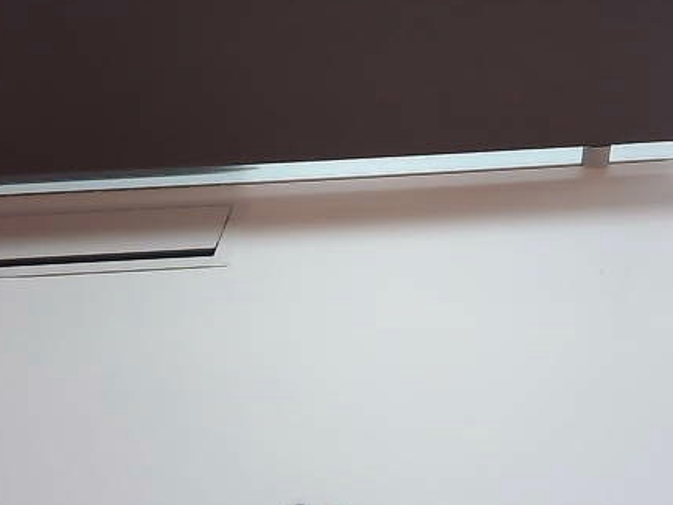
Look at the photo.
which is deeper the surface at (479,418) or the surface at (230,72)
surface at (230,72)
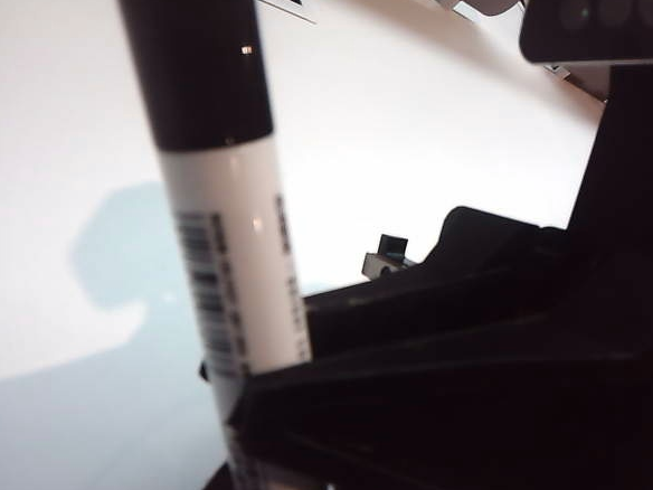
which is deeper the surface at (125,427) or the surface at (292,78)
surface at (292,78)
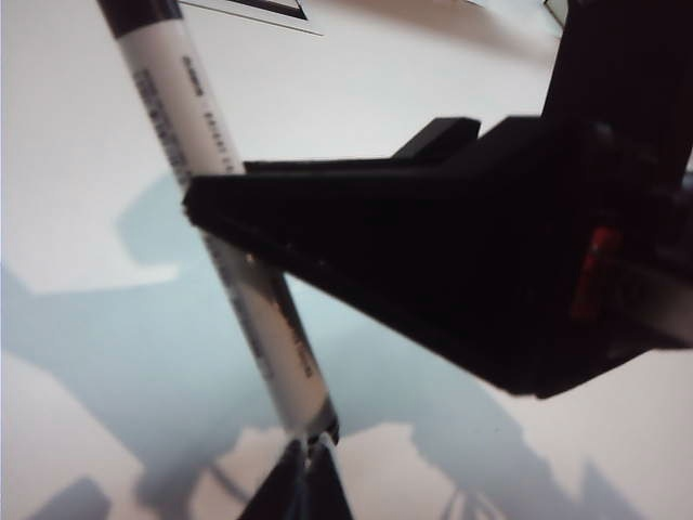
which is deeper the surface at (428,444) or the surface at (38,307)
surface at (428,444)
